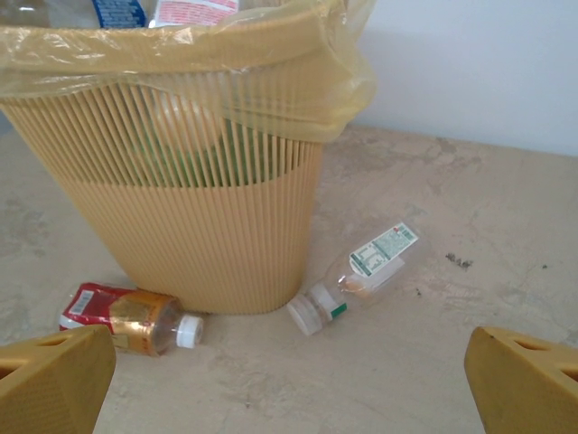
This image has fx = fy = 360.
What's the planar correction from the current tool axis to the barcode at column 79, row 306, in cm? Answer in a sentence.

The alignment correction needed for the barcode at column 79, row 306 in gripper coordinates is 19.9 centimetres left and 15.5 centimetres down.

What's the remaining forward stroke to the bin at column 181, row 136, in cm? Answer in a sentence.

The axial distance from the jaws to the bin at column 181, row 136 is 14.4 centimetres.

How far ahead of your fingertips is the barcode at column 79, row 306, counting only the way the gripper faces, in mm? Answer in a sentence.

Only counting the approach direction, the barcode at column 79, row 306 is forward of the fingertip plane by 187 millimetres.

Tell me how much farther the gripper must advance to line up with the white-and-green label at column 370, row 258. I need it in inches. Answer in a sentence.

Counting only the direction the gripper points, the white-and-green label at column 370, row 258 is ahead of the jaw tips by 9.4 inches.

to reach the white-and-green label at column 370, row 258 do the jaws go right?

Yes.

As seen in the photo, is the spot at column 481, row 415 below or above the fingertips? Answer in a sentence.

In the photo, the spot at column 481, row 415 is below the fingertips.

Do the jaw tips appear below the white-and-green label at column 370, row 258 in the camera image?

Yes.

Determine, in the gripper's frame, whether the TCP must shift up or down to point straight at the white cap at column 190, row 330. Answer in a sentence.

To aim directly at the white cap at column 190, row 330, the end effector must shift, in its own frame, down.

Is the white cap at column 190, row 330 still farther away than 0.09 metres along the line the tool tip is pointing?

Yes.

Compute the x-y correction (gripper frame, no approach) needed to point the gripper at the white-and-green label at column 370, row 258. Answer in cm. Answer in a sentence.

The in-plane displacement from the gripper axis to the white-and-green label at column 370, row 258 amounts to 8.2 centimetres right and 13.1 centimetres down.

